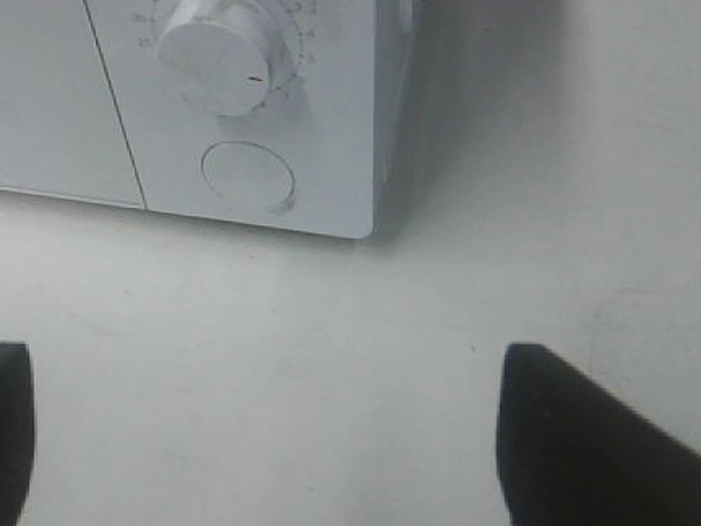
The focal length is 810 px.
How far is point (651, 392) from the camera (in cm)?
28.2
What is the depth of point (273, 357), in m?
0.301
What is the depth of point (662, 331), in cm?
29.8
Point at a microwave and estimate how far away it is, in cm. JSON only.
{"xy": [154, 20], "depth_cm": 25.9}
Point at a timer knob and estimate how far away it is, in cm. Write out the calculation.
Pixel: (223, 44)
Edges: (166, 23), (276, 79)
Span in the image = sqrt((276 - 166)**2 + (79 - 23)**2) = 123 px
Physical span ~ 3.6 cm
Depth = focal length * physical span / span in the image = 810 * 3.6 / 123 = 23.7 cm
